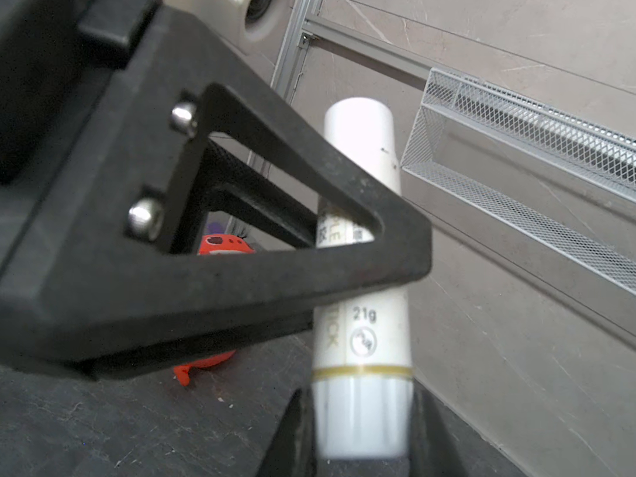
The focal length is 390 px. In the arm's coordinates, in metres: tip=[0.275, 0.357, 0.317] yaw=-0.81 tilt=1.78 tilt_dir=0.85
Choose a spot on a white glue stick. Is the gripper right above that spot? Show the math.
White glue stick: pixel (361, 328)
Where the gripper would land: (361, 408)
Error right in the image ≈ -0.008 m
Error up in the image ≈ 0.001 m
Image right, in the arm's axes = (cos(yaw), sin(yaw)) = (cos(-0.81), sin(-0.81)) = (0.689, -0.724)
Image up, in the arm's axes = (-sin(yaw), cos(yaw)) = (0.724, 0.689)
Move = error right * image right + error up * image up = -0.008 * (0.689, -0.724) + 0.001 * (0.724, 0.689) = (-0.005, 0.006) m
Target = tip + move = (0.275, 0.357) + (-0.005, 0.006) = (0.270, 0.363) m
Distance to move = sqrt((-0.005)^2 + 0.006^2) = 0.008 m
Lined up (within 0.02 m)? 0.008 < 0.02, so yes
